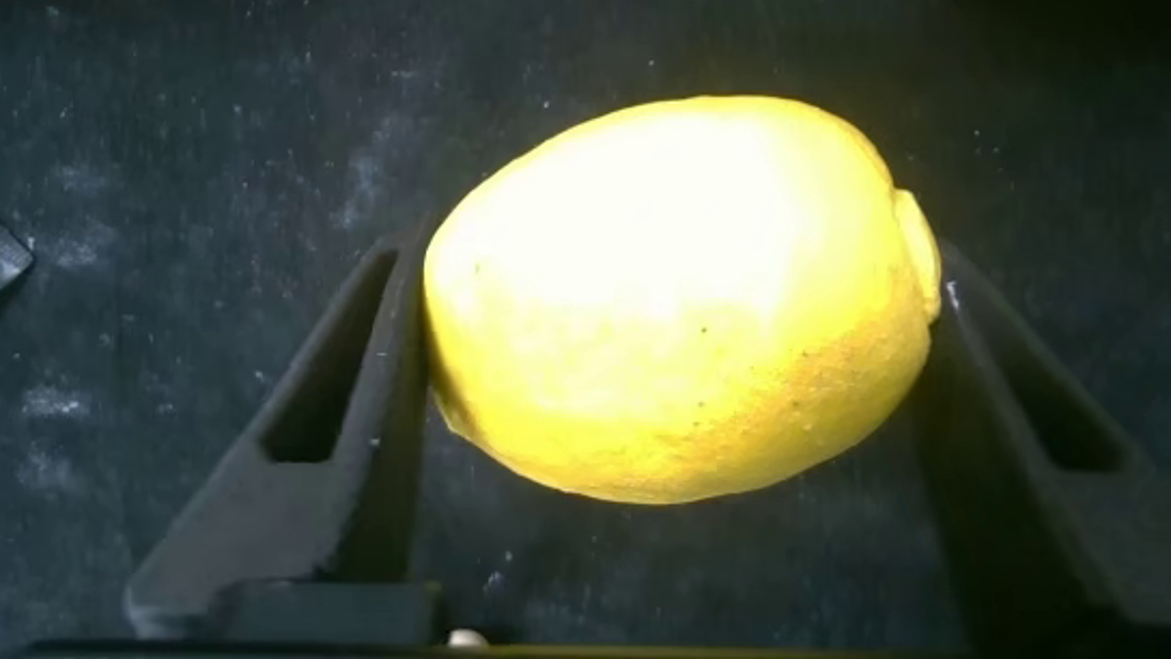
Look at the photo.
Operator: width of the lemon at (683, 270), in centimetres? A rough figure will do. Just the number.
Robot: 7
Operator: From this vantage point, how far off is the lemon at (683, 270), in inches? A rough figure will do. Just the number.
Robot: 3
